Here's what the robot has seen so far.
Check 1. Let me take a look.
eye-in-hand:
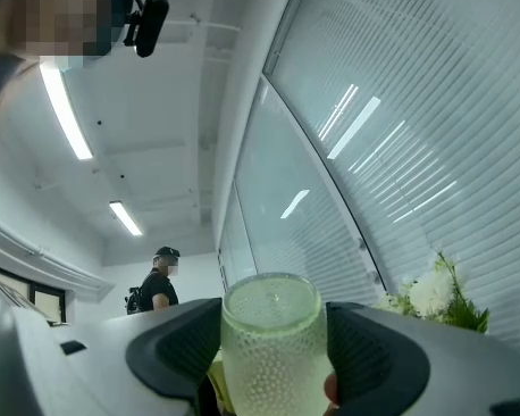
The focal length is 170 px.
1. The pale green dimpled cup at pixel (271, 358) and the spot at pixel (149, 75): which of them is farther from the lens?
the spot at pixel (149, 75)
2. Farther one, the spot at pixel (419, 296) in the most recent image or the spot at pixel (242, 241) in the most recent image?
the spot at pixel (242, 241) in the most recent image
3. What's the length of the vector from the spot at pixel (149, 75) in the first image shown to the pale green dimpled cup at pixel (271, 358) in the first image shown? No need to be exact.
97 inches
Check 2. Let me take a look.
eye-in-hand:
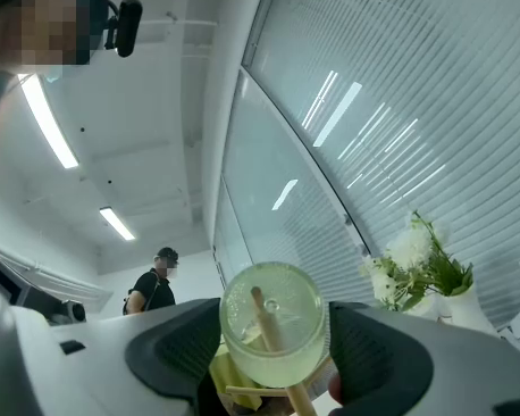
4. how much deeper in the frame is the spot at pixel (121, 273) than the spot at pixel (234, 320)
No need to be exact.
130 inches
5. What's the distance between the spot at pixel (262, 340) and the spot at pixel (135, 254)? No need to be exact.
193 inches
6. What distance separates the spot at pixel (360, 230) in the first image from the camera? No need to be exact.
18 inches
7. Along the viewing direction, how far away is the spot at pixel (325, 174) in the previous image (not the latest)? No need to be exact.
23 inches
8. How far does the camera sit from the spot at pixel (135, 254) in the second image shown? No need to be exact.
146 inches
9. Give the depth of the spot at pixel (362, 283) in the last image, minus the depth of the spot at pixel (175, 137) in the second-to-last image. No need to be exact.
-73 inches
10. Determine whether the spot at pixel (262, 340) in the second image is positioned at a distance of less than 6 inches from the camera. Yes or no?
yes
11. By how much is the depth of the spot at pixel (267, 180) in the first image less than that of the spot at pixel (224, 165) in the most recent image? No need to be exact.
26 inches
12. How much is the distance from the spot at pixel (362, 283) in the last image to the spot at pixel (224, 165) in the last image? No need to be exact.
63 inches
